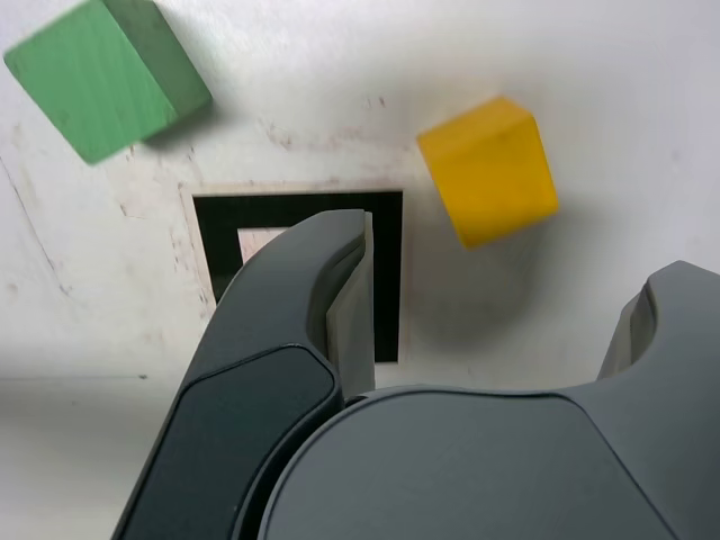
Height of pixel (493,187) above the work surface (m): 0.041
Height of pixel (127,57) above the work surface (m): 0.038
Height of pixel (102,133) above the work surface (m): 0.039
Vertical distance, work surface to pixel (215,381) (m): 0.142
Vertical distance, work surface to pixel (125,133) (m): 0.039
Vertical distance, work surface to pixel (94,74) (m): 0.039
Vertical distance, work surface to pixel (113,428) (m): 0.000
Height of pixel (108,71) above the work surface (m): 0.039
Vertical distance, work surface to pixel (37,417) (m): 0.000
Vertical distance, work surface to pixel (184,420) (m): 0.149
